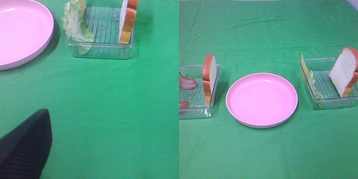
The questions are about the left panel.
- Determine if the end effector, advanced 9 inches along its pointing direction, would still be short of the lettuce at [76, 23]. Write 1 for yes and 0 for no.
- 1
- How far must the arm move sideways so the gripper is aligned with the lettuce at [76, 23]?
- 7.3 centimeters left
